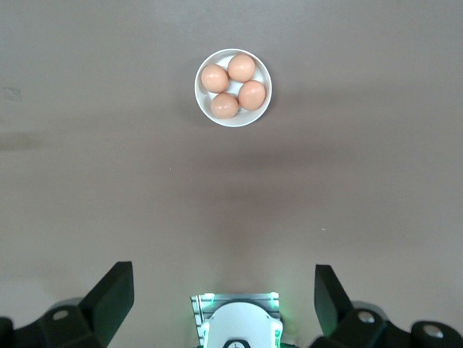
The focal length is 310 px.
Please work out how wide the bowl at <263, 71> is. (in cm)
12.1
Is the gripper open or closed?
It is open.
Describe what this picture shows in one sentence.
A white bowl with four brown, egg-like objects sits on a plain greyish surface, with parts of a robot gripper visible at the bottom of the view.
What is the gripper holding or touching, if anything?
The gripper isn't holding or touching anything.
